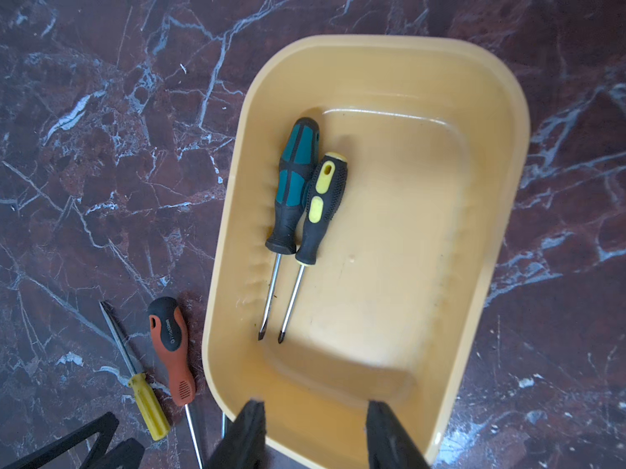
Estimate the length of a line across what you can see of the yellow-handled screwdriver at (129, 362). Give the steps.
Real size ≈ 16.2 cm
Edge pixels: (101, 301), (163, 437)
Size in pixels = √((163 − 101)² + (437 − 301)²) = 149 px
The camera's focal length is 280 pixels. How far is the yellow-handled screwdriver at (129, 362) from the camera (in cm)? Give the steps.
Distance = focal length × real size ÷ size in pixels = 280 × 16.2 ÷ 149 = 30.4 cm
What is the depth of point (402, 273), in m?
0.216
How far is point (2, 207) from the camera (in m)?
0.395
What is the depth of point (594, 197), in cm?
17.9
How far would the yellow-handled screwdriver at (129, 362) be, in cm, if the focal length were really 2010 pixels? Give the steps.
Distance = focal length × real size ÷ size in pixels = 2010 × 16.2 ÷ 149 = 218.5 cm
